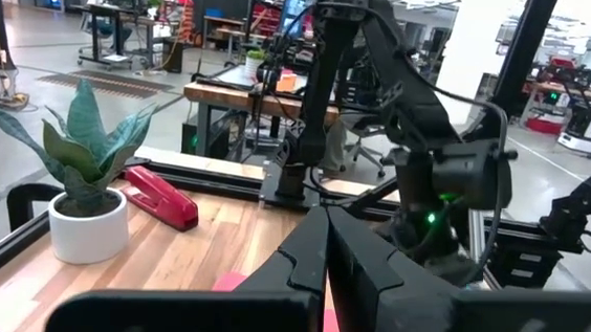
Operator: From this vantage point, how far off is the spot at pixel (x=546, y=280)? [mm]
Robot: 741
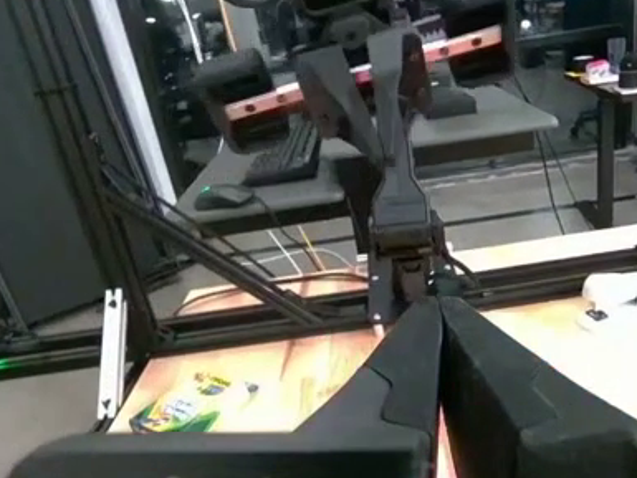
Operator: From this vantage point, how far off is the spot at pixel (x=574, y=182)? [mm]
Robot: 3208
